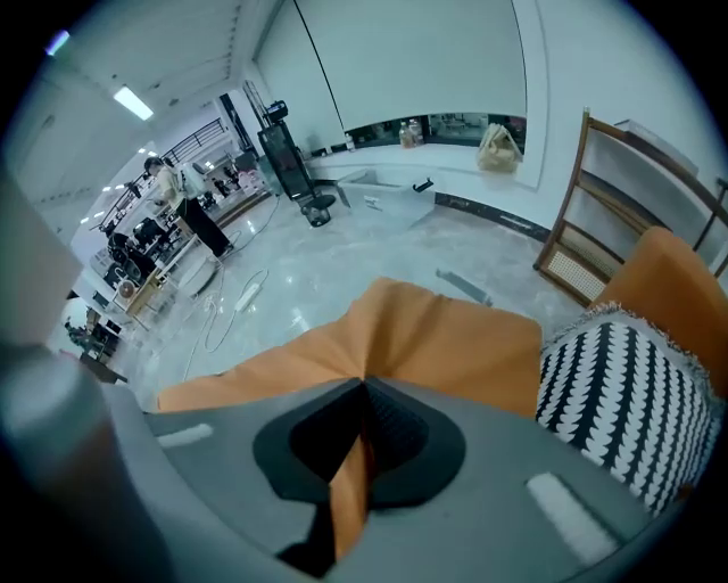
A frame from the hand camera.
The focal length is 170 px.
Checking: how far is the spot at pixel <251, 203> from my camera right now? 10.2 feet
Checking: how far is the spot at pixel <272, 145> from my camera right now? 5.4 feet
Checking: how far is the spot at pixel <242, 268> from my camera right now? 4.5 feet
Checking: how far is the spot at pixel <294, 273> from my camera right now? 3.5 feet
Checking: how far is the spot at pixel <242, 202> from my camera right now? 10.2 feet
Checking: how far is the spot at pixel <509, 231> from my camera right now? 2.6 feet
